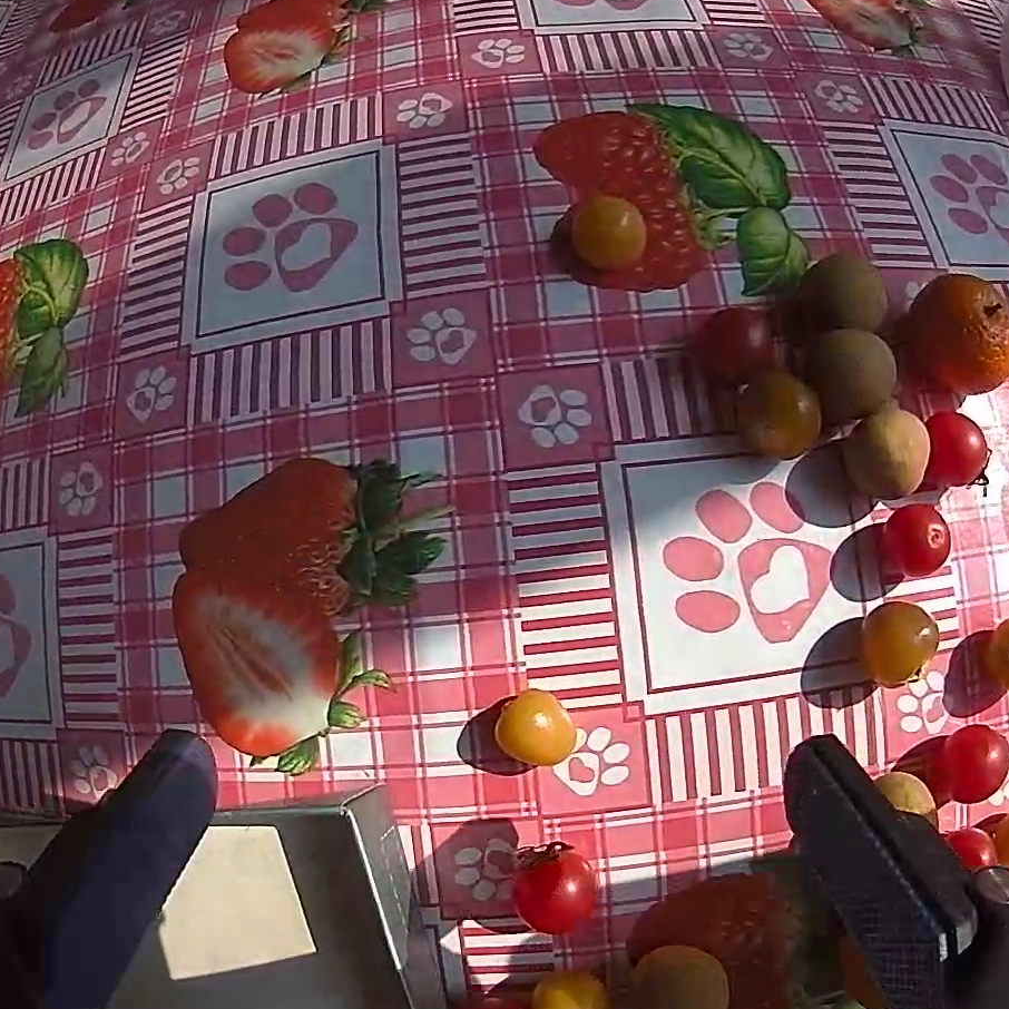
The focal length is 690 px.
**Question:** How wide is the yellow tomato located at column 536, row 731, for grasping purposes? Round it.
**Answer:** 2 centimetres

